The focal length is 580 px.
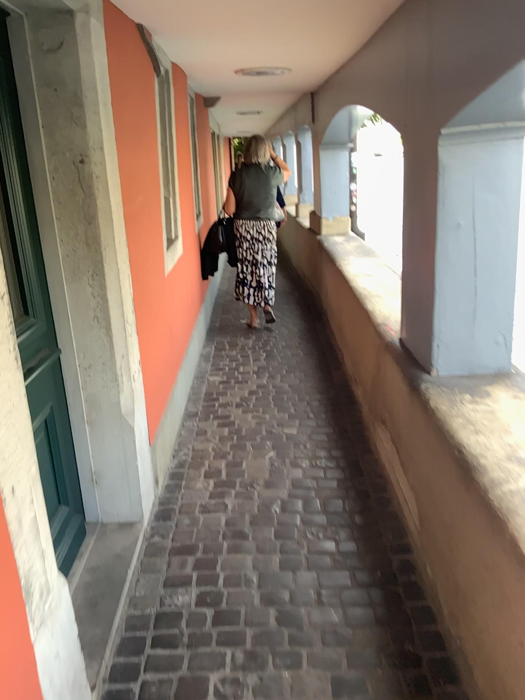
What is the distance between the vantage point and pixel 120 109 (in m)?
2.24

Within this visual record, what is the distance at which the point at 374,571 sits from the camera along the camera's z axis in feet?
6.94

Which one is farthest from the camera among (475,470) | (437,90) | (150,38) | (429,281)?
(150,38)

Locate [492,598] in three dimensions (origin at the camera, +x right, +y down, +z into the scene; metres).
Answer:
(0.55, 0.62, 1.40)

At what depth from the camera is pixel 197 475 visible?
2838 millimetres

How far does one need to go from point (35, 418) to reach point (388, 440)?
1.51 metres

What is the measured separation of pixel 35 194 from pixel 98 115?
347mm

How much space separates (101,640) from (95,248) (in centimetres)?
127

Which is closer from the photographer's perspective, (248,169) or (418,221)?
(418,221)

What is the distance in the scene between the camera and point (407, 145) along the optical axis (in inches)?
89.4

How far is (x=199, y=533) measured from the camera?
2383mm

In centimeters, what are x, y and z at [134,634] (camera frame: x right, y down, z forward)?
(-41, 93, 187)

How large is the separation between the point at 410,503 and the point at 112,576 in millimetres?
1158

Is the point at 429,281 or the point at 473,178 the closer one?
the point at 473,178

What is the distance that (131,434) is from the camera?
228 cm

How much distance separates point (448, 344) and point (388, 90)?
3.91 ft

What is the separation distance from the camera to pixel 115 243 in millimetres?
2072

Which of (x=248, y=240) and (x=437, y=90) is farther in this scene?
(x=248, y=240)

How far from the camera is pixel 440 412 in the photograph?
192 cm

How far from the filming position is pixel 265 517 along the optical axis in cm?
248

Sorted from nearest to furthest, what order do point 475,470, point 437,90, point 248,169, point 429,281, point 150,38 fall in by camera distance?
1. point 475,470
2. point 437,90
3. point 429,281
4. point 150,38
5. point 248,169

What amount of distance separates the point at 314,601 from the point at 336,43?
8.55 feet

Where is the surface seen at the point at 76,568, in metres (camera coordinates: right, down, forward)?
(-0.66, 0.81, 2.09)
